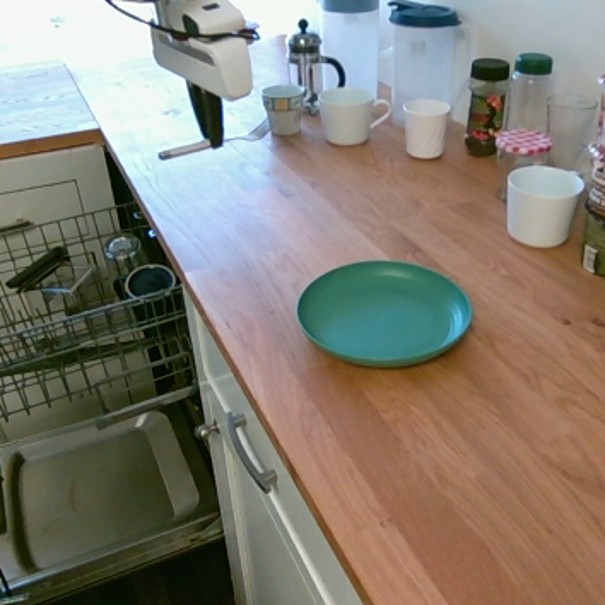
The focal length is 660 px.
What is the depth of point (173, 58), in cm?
90.9
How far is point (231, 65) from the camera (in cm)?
81.7
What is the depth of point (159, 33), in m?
0.91
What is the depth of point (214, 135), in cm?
94.4
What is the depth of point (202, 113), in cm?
93.3
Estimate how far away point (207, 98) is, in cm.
90.0
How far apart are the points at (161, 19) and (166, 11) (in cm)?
1.9
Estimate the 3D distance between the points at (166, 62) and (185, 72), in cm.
5.1
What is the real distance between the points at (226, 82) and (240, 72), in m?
0.02
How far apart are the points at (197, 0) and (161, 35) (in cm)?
12.7
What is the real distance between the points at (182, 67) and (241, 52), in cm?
12.5
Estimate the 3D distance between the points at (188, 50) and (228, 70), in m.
0.09
